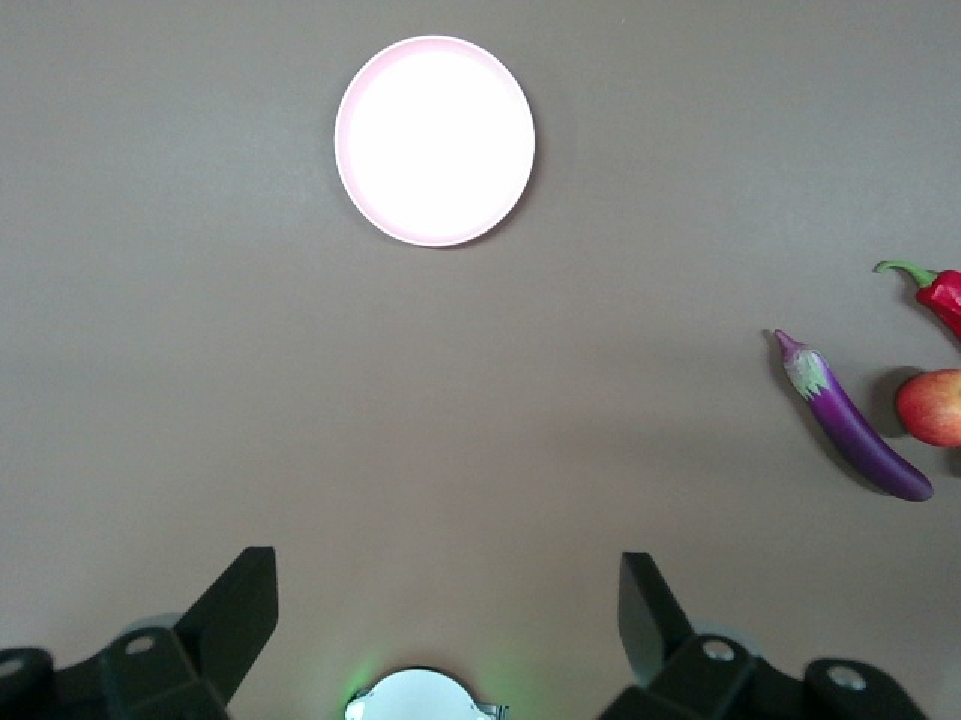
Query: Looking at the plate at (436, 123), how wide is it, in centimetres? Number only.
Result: 19.7
